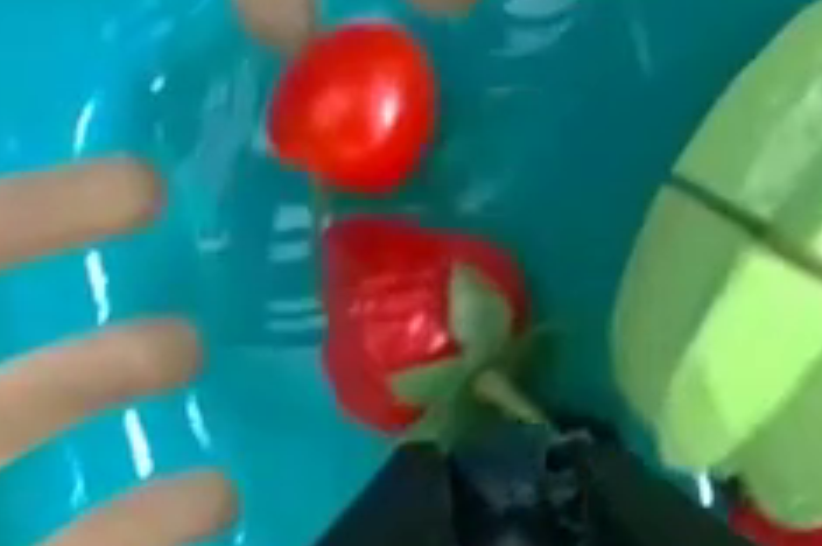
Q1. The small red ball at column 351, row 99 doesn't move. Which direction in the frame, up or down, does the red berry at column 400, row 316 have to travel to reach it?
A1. up

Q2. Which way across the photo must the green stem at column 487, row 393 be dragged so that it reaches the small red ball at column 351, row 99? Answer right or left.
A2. left

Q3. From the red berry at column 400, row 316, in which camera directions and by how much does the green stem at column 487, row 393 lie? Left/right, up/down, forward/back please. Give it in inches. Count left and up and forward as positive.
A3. [-0.5, -0.4, 0.1]

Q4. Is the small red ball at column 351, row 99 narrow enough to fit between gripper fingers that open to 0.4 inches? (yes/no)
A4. No

